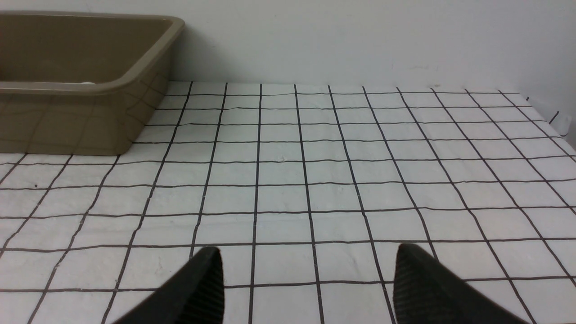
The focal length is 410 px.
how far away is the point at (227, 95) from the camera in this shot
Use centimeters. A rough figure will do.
~55cm
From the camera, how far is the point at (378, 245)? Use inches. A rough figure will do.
~13in
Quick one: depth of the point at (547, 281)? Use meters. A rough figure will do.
~0.31m
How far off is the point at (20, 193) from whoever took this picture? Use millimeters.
~373mm
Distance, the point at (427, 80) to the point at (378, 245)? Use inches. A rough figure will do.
~13in
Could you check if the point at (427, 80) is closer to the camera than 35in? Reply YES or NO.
YES
